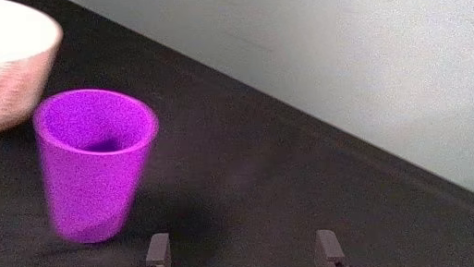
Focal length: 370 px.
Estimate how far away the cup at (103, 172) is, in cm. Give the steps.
Actual size ≈ 9.9 cm
Opposite edges: (90, 90), (114, 234)
Apparent size = √((114 − 90)² + (234 − 90)²) = 146 px
Distance = focal length × actual size ÷ apparent size = 370 × 9.9 ÷ 146 = 25.1 cm
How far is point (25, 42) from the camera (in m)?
0.34
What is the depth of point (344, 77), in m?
0.74
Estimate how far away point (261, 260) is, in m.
0.27
